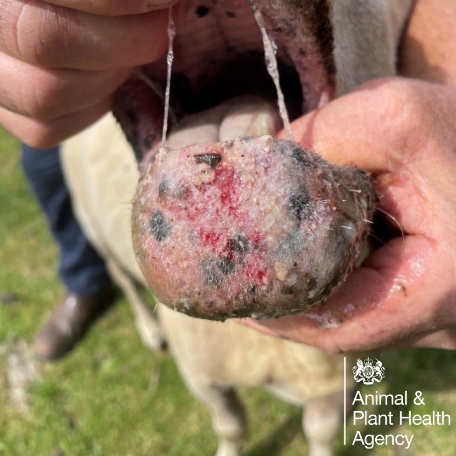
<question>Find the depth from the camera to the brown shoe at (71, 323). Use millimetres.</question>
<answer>approximately 1997 mm</answer>
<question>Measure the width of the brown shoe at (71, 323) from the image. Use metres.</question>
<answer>approximately 0.097 m</answer>
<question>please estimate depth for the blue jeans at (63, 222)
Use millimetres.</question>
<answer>approximately 1869 mm</answer>
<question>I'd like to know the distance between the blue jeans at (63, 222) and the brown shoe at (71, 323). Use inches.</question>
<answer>approximately 11.2 in</answer>
